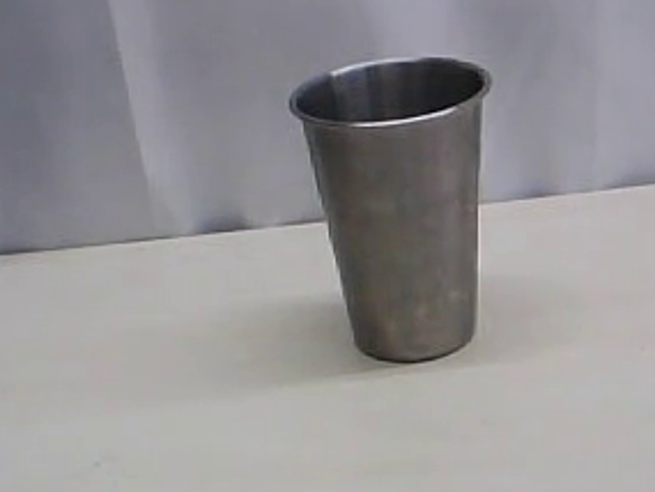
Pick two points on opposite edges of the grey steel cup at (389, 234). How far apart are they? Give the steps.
Actual size ≈ 14.2 cm
Endpoints: (389, 60), (389, 359)
Apparent size = 359 - 60 = 299 px
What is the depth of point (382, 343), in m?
0.532
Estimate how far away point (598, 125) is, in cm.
67.1
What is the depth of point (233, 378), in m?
0.544
